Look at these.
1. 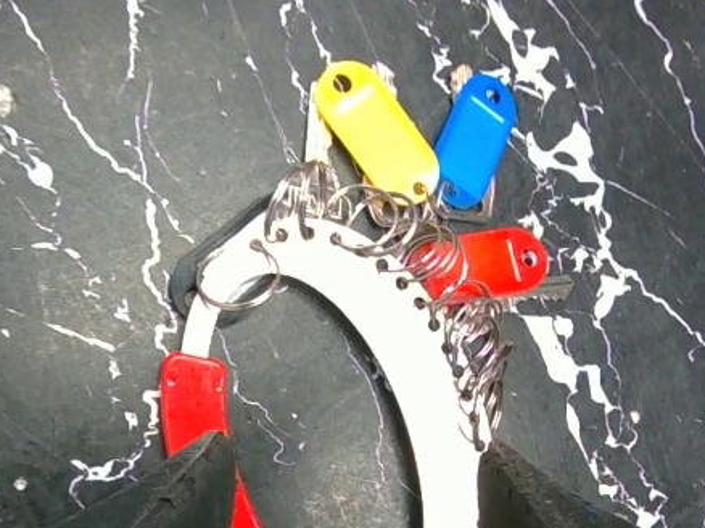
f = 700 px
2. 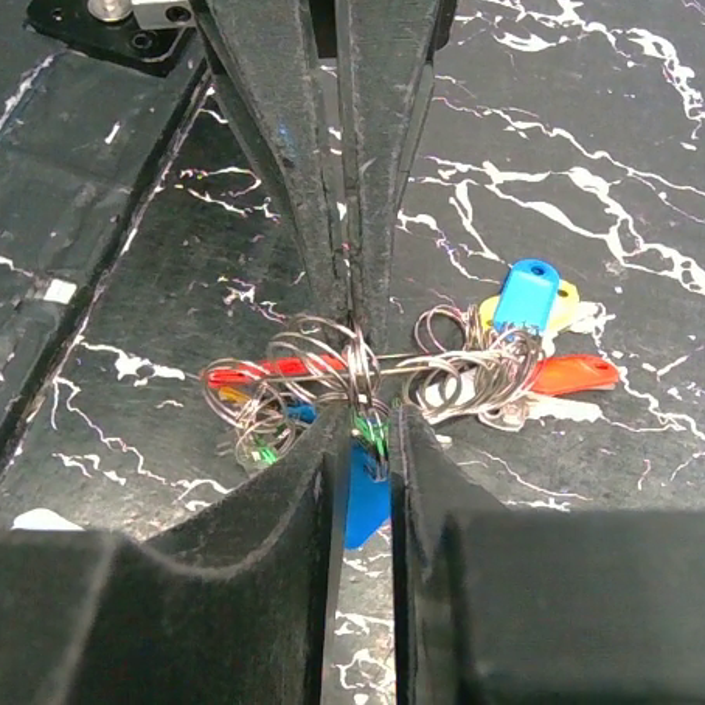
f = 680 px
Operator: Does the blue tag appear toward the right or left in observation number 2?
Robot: right
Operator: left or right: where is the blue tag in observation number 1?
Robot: right
